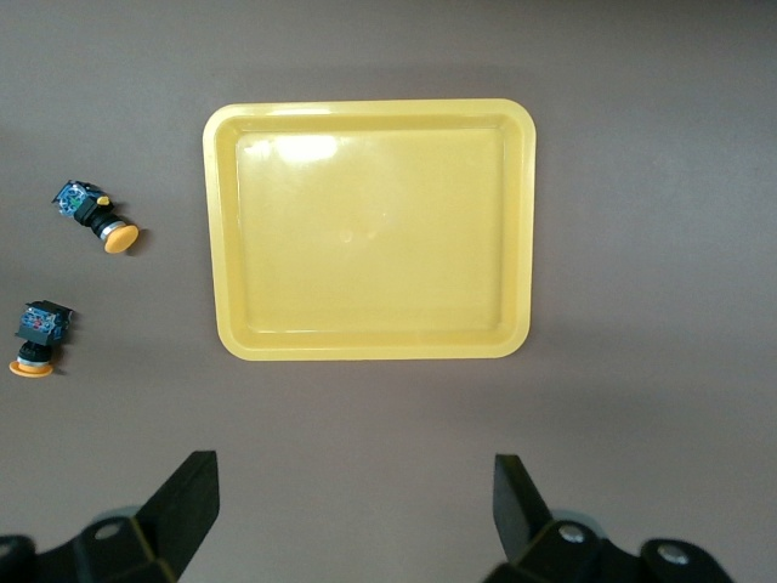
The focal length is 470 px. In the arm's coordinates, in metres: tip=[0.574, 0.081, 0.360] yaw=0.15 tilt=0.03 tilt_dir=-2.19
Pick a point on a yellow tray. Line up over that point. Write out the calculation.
Yellow tray: at (370, 221)
Going straight down, the gripper lands at: (386, 301)
Offset right in the picture ≈ -0.016 m
Offset up in the picture ≈ 0.088 m
Picture right, in the arm's axes = (cos(yaw), sin(yaw)) = (cos(0.15), sin(0.15)) = (0.989, 0.149)
Picture up, in the arm's axes = (-sin(yaw), cos(yaw)) = (-0.149, 0.989)
Move = offset right × picture right + offset up × picture up = -0.016 × (0.989, 0.149) + 0.088 × (-0.149, 0.989) = (-0.029, 0.085) m
Target = tip + move = (0.574, 0.081) + (-0.029, 0.085) = (0.545, 0.166) m
Length of the move = √((-0.029)² + 0.085²) = 0.090 m
Already lined up (within 0.02 m)? 0.090 ≥ 0.02, so no
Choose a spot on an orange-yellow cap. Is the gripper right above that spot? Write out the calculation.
Orange-yellow cap: at (123, 237)
Going straight down, the gripper lands at: (386, 301)
Offset right in the picture ≈ -0.276 m
Offset up in the picture ≈ 0.074 m
Picture right, in the arm's axes = (cos(yaw), sin(yaw)) = (cos(0.15), sin(0.15)) = (0.989, 0.149)
Picture up, in the arm's axes = (-sin(yaw), cos(yaw)) = (-0.149, 0.989)
Move = offset right × picture right + offset up × picture up = -0.276 × (0.989, 0.149) + 0.074 × (-0.149, 0.989) = (-0.284, 0.032) m
Target = tip + move = (0.574, 0.081) + (-0.284, 0.032) = (0.290, 0.113) m
Length of the move = √((-0.284)² + 0.032²) = 0.286 m
Lined up (within 0.02 m)? 0.286 ≥ 0.02, so no
